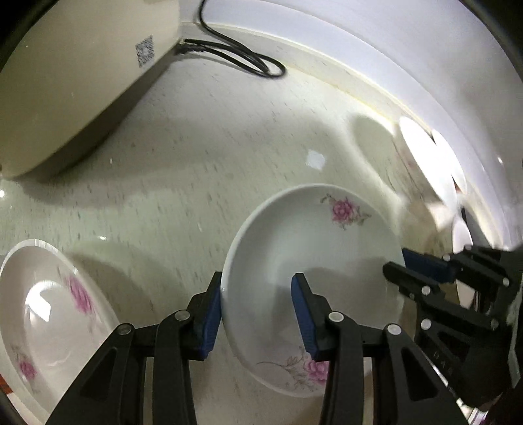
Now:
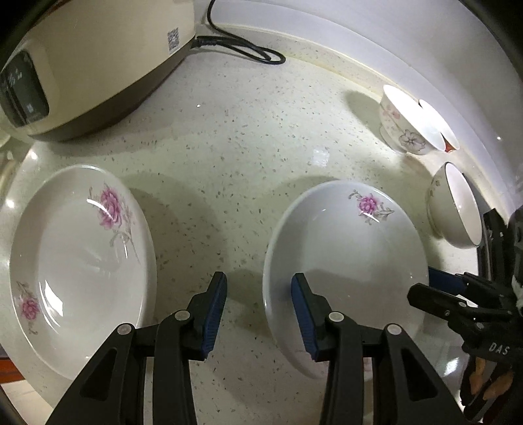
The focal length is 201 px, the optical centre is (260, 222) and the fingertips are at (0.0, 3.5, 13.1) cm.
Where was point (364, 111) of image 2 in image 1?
[373, 145]
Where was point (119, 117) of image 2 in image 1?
[87, 153]
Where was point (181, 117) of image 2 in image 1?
[154, 161]
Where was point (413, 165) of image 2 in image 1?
[419, 211]
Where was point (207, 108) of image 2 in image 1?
[186, 147]
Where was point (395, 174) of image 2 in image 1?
[399, 222]
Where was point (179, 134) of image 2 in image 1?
[150, 187]
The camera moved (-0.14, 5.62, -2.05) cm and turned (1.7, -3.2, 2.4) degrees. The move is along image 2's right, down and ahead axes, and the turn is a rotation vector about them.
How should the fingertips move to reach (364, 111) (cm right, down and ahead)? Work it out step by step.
Match in image 1: (373, 145)
Lens distortion: too large to triangulate
Depth: about 20.7 cm
Right of the camera: about 13.7 cm
Down from the camera: about -14.6 cm
From the fingertips = (right, down, depth) - fingertips = (13.7, -14.6, 20.7) - (0.0, 3.5, 13.1) = (13.7, -18.1, 7.6) cm
If I closed now, would that point be between the fingertips? no
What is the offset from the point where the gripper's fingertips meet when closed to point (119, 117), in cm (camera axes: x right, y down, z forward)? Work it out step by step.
Match in image 1: (87, 153)
Lens distortion: too large to triangulate
Depth: about 13.7 cm
Right of the camera: about -13.5 cm
Down from the camera: about -10.1 cm
From the fingertips = (right, down, depth) - fingertips = (-13.5, -10.1, 13.7) - (0.0, 3.5, 13.1) = (-13.5, -13.6, 0.6) cm
If I closed now, would that point be between the fingertips? no
